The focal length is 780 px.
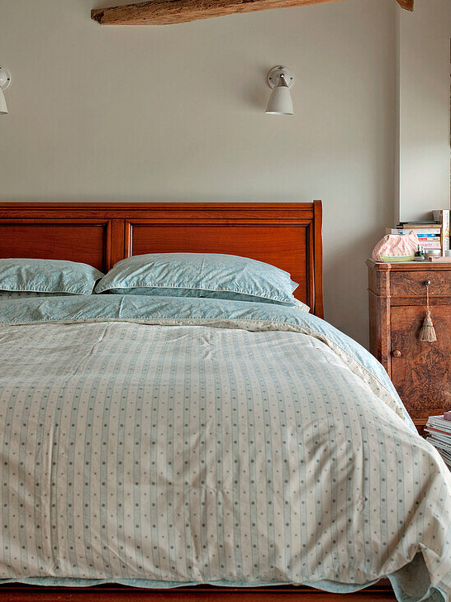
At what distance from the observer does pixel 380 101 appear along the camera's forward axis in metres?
4.19

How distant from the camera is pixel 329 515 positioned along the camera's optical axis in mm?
1827

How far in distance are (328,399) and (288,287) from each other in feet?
5.57

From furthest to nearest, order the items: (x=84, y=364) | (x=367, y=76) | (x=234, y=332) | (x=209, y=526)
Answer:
(x=367, y=76), (x=234, y=332), (x=84, y=364), (x=209, y=526)

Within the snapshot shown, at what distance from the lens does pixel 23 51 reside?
414cm

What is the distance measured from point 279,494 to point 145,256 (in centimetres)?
212

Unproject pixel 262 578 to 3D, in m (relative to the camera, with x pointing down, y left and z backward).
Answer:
(0.65, -0.09, -1.86)

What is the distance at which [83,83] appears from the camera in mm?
4160

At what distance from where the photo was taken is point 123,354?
7.93ft

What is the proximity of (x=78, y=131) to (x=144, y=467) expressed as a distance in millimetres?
2735

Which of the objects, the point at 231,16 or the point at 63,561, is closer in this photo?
the point at 63,561

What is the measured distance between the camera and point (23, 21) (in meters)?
4.13

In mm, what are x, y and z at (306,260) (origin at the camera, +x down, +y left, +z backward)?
(-213, -432, -4127)

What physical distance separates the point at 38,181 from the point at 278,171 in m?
1.30

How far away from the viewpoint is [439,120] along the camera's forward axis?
410cm

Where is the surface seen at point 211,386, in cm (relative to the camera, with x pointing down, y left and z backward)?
(22, 4, -202)

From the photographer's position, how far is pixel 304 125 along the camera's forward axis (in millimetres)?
4193

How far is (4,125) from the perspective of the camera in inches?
164

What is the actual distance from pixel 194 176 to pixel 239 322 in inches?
56.8

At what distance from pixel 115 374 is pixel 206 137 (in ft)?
7.65

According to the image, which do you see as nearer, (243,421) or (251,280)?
(243,421)

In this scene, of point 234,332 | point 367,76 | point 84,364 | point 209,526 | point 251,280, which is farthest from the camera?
point 367,76
